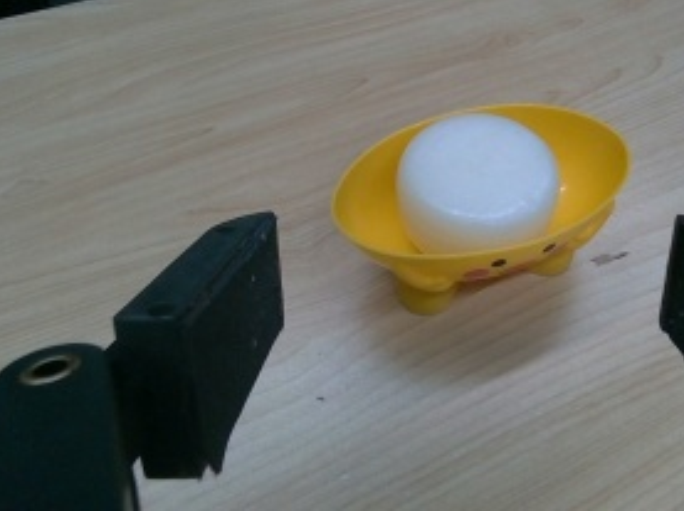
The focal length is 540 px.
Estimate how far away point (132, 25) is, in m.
0.376
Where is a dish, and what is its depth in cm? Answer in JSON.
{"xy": [588, 174], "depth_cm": 23.9}
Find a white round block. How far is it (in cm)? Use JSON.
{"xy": [477, 181], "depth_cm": 20.6}
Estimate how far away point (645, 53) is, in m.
0.357
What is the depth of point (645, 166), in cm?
29.7
